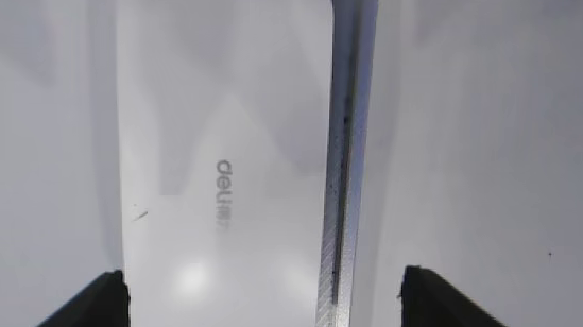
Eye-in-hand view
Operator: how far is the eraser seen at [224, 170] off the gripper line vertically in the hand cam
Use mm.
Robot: Up: 9 millimetres
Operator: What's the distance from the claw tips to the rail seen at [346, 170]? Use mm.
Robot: About 91 millimetres
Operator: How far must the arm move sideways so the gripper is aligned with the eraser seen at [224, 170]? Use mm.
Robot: Left: 12 millimetres
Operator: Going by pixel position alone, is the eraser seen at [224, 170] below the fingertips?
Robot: No
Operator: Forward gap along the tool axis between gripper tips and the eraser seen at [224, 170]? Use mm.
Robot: About 59 millimetres
